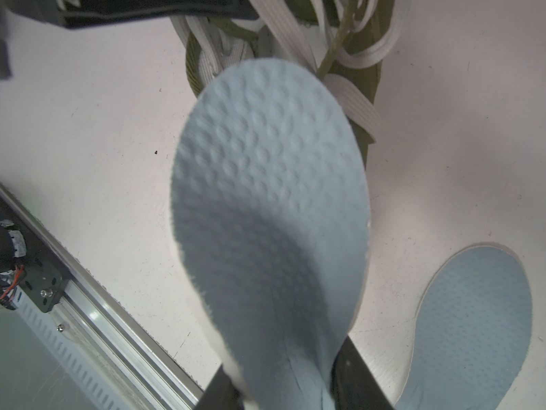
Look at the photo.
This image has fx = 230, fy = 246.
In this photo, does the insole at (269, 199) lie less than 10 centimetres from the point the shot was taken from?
yes
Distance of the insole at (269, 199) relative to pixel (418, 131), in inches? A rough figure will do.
7 inches
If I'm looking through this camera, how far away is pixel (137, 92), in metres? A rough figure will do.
0.26 metres
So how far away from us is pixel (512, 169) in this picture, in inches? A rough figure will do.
7 inches
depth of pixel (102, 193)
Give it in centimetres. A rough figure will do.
28 centimetres
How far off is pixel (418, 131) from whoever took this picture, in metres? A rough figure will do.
0.19 metres
